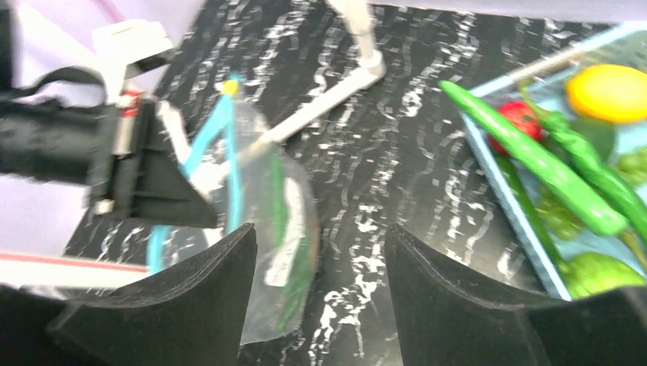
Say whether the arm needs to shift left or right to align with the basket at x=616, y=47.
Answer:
Right!
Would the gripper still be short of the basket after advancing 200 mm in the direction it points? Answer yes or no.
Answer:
Yes.
